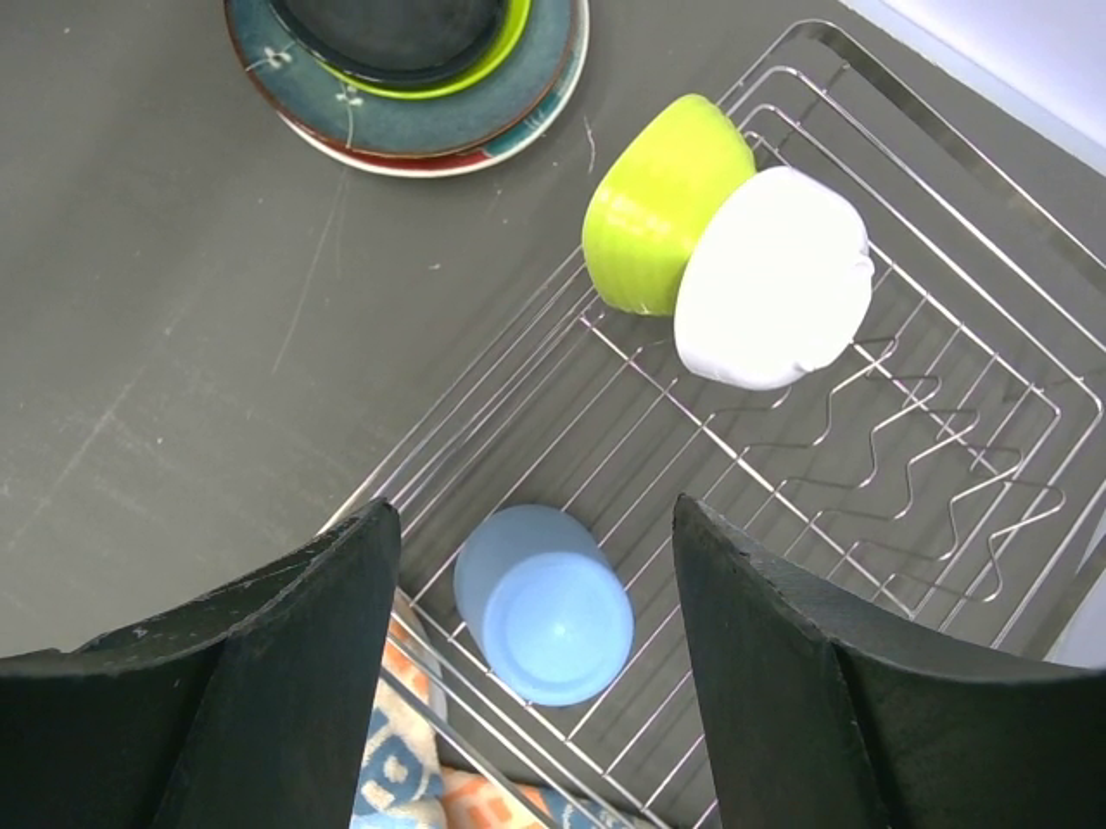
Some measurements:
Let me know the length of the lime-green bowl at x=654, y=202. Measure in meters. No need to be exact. approx. 0.11m
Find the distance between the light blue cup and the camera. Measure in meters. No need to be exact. approx. 0.27m
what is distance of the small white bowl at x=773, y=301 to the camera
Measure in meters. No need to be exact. approx. 0.30m
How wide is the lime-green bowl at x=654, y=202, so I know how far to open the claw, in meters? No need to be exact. approx. 0.05m
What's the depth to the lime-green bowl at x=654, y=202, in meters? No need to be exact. approx. 0.30m
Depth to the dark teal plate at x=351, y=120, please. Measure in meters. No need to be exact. approx. 0.41m
